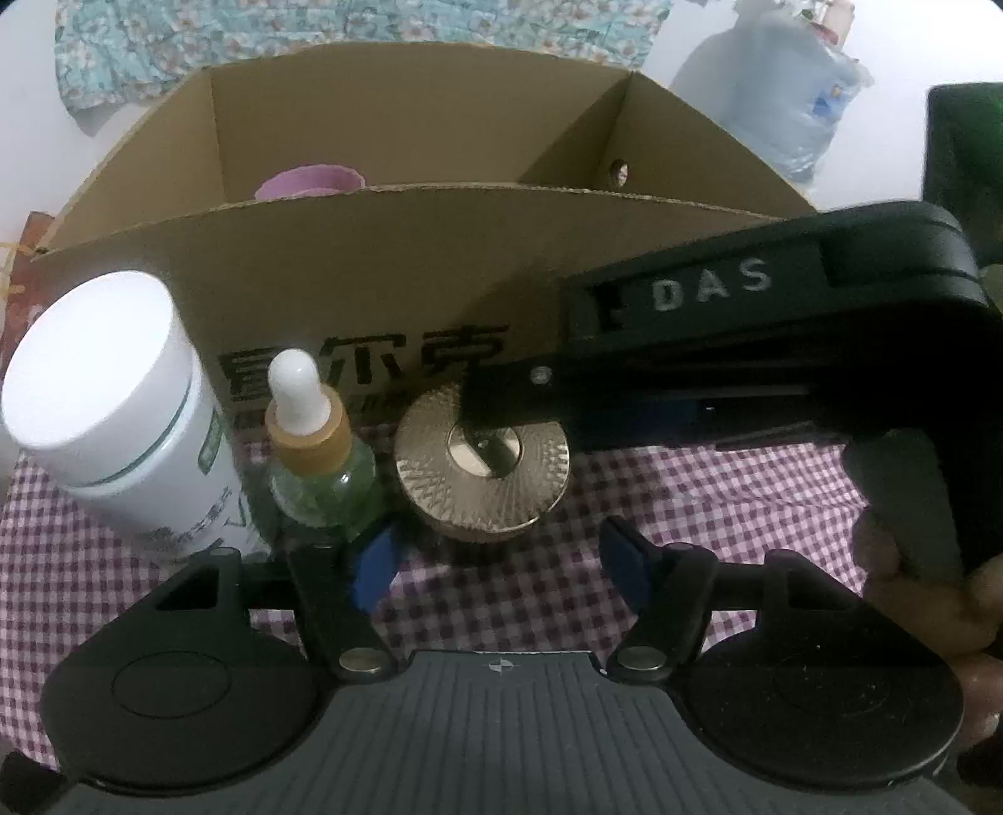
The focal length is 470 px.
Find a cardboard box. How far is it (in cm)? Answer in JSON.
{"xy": [489, 157], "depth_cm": 30.4}
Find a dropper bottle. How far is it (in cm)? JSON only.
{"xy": [321, 476], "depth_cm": 10.9}
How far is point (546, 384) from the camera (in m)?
0.110
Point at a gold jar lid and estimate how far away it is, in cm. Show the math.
Location: (478, 488)
Endpoints: (395, 437), (557, 501)
Span in the image = √((557 - 395)² + (501 - 437)²) = 174 px
Real span ≈ 5.3 cm
Depth = focal length × real span / span in the image = 470 × 5.3 / 174 = 14.3 cm
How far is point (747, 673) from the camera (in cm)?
5.4
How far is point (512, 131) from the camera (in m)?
0.292
